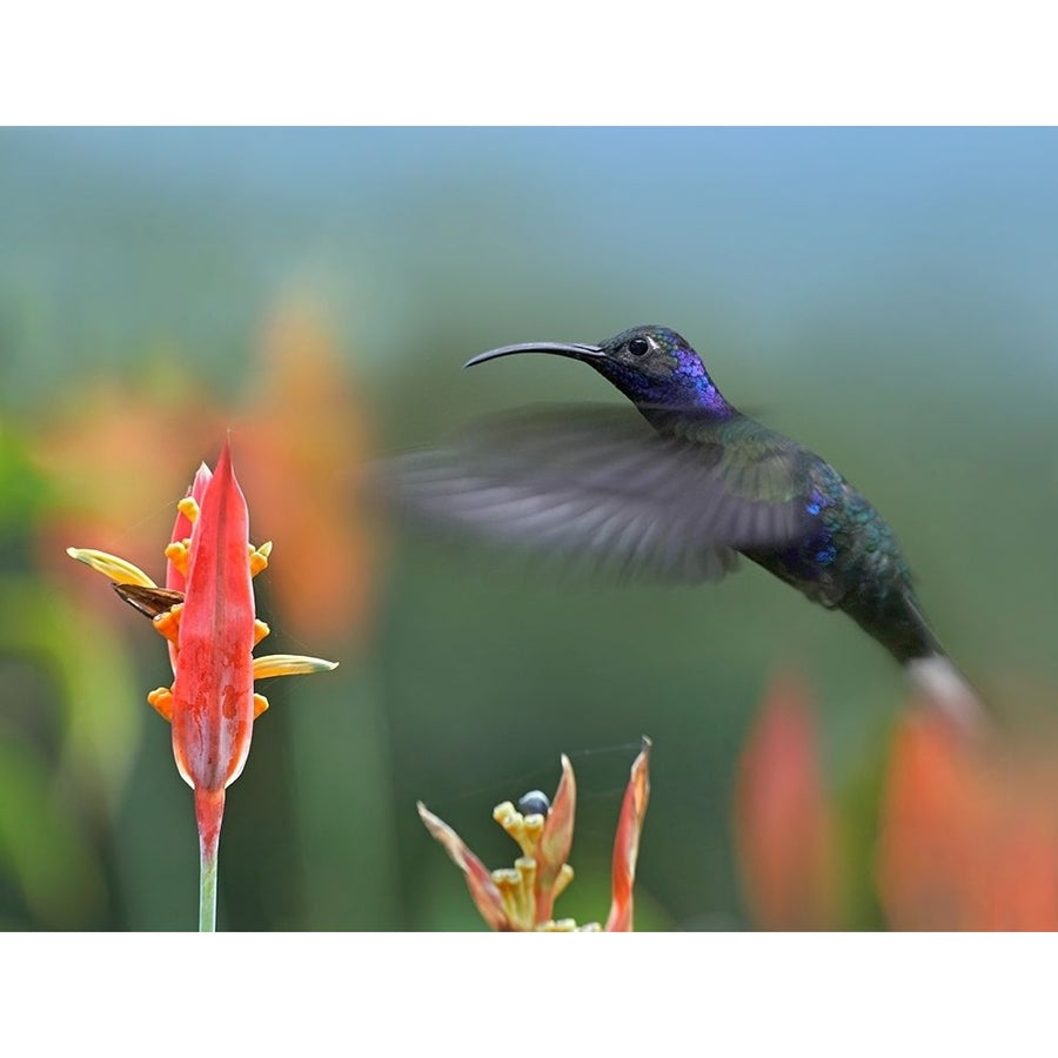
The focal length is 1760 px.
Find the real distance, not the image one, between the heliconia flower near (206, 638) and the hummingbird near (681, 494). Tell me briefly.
Estimated: 11.7 cm.
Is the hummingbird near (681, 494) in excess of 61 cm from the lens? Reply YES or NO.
NO.
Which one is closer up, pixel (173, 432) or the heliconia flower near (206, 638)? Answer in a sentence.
It's the heliconia flower near (206, 638).
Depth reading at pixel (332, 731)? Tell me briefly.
Maybe 43.7 cm.
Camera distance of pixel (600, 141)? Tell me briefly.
Looks like 44.4 cm.
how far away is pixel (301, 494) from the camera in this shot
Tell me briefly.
Looks like 44.1 cm.
